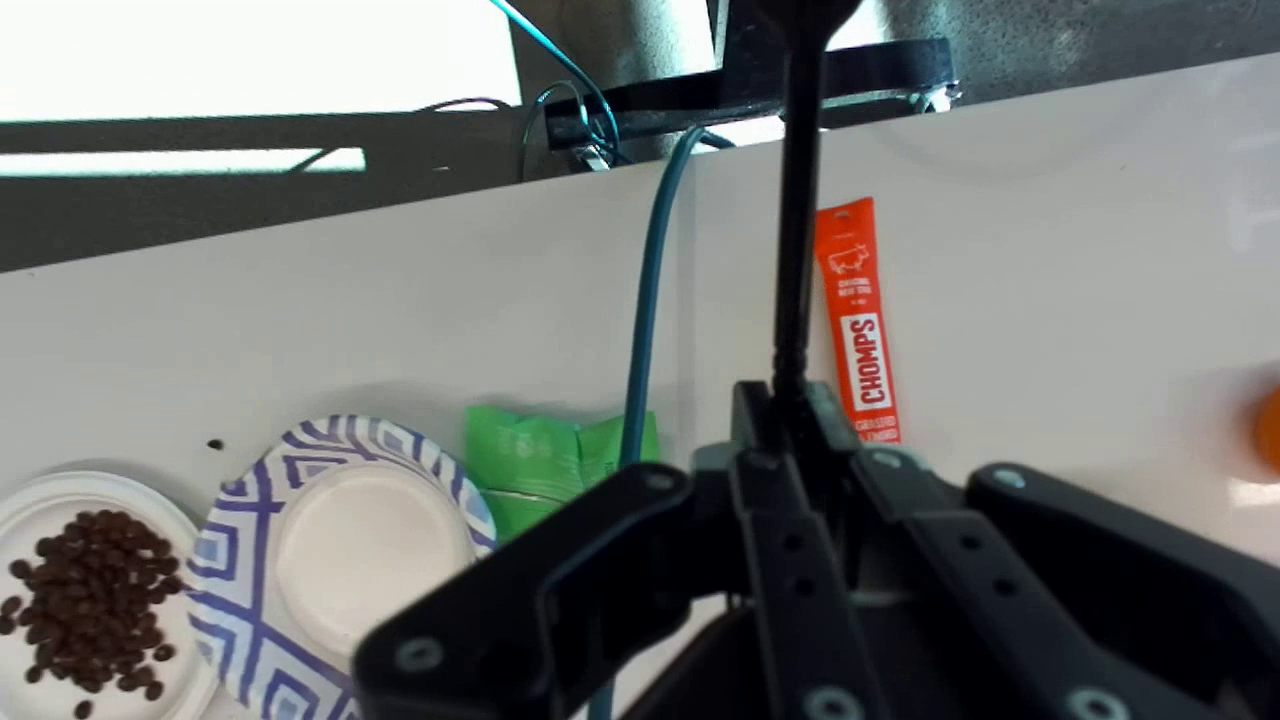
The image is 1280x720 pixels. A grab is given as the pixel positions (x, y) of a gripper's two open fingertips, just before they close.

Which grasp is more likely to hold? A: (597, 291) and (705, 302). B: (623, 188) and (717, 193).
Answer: A

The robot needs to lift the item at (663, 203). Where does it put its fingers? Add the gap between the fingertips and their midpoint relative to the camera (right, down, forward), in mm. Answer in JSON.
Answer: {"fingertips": [[620, 284], [685, 292]], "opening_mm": 31, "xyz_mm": [3, -34, 341]}

